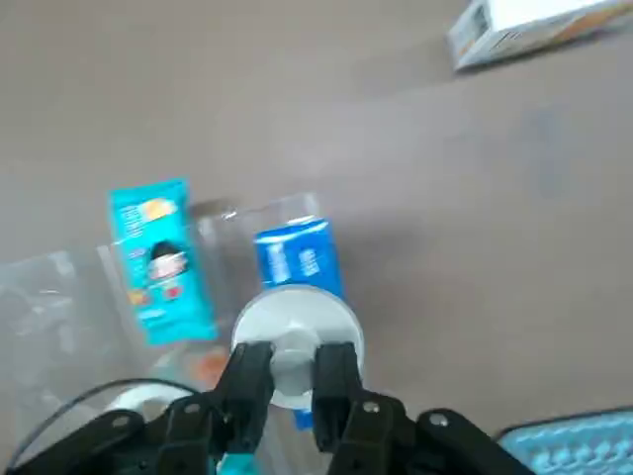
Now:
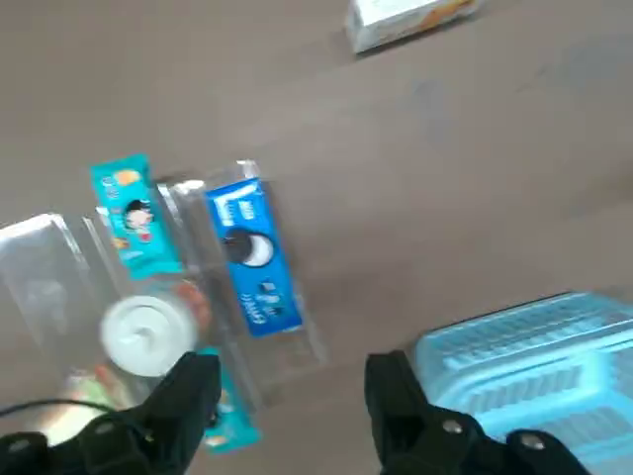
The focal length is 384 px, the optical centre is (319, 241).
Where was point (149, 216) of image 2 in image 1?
[181, 264]
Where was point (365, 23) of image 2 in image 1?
[494, 27]
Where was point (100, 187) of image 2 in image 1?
[118, 220]
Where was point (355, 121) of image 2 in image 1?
[449, 154]
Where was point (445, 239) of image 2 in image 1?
[551, 314]
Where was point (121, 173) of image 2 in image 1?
[149, 203]
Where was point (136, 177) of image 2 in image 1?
[169, 209]
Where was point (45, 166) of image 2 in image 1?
[61, 179]
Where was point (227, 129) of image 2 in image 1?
[287, 151]
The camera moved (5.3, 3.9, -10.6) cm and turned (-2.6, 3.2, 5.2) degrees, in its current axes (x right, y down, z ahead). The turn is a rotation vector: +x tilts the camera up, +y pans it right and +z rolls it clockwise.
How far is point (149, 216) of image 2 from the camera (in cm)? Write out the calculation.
Match in image 1: (181, 264)
Lens distortion: small
Without the rotation = (181, 264) rotated by (2.6, -3.2, -5.2) degrees = (159, 261)
Shift in y = 261 - 216 = 45 px
Pixels from centre = 261 - 241 = 20 px
Depth = (focal length × move down - pixels from centre × move ahead) / shift = (384 × 3.9 - 20 × (-10.6)) / 45 = (1497.6 - (-212)) / 45 = 1709.6 / 45 = 38.0 cm
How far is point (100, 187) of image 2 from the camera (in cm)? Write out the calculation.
Match in image 1: (118, 220)
Lens distortion: small
Without the rotation = (118, 220) rotated by (2.6, -3.2, -5.2) degrees = (87, 222)
Shift in y = 222 - 187 = 35 px
Pixels from centre = 222 - 241 = -19 px
Depth = (focal length × move down - pixels from centre × move ahead) / shift = (384 × 3.9 - (-19) × (-10.6)) / 35 = (1497.6 - 201.4) / 35 = 1296.2 / 35 = 37.0 cm
